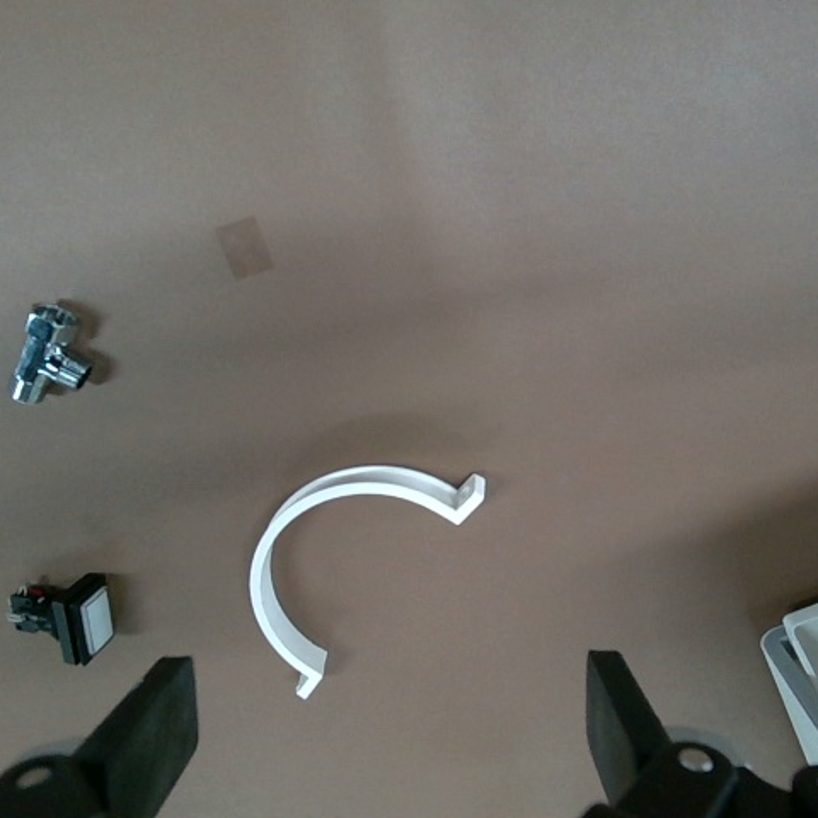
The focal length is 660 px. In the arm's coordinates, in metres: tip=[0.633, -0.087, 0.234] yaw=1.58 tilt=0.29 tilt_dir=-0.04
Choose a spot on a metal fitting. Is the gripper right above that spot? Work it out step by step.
Metal fitting: at (45, 348)
Going straight down, the gripper lands at: (423, 370)
Gap right in the image ≈ -0.214 m
Gap up in the image ≈ 0.021 m
Image right, in the arm's axes = (cos(yaw), sin(yaw)) = (cos(1.58), sin(1.58)) = (-0.009, 1.000)
Image up, in the arm's axes = (-sin(yaw), cos(yaw)) = (-1.000, -0.009)
Move = gap right · image right + gap up · image up = -0.214 · (-0.009, 1.000) + 0.021 · (-1.000, -0.009) = (-0.019, -0.214) m
Goal = tip + move = (0.633, -0.087) + (-0.019, -0.214) = (0.614, -0.301) m
Distance to move = √((-0.019)² + (-0.214)²) = 0.215 m
Lined up (within 0.02 m)? 0.215 ≥ 0.02, so no
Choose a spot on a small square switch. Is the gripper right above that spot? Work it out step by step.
Small square switch: at (70, 616)
Going straight down, the gripper lands at: (423, 370)
Gap right in the image ≈ -0.226 m
Gap up in the image ≈ -0.149 m
Image right, in the arm's axes = (cos(yaw), sin(yaw)) = (cos(1.58), sin(1.58)) = (-0.009, 1.000)
Image up, in the arm's axes = (-sin(yaw), cos(yaw)) = (-1.000, -0.009)
Move = gap right · image right + gap up · image up = -0.226 · (-0.009, 1.000) + (-0.149) · (-1.000, -0.009) = (0.151, -0.225) m
Goal = tip + move = (0.633, -0.087) + (0.151, -0.225) = (0.784, -0.312) m
Distance to move = √(0.151² + (-0.225)²) = 0.271 m
Lined up (within 0.02 m)? 0.271 ≥ 0.02, so no
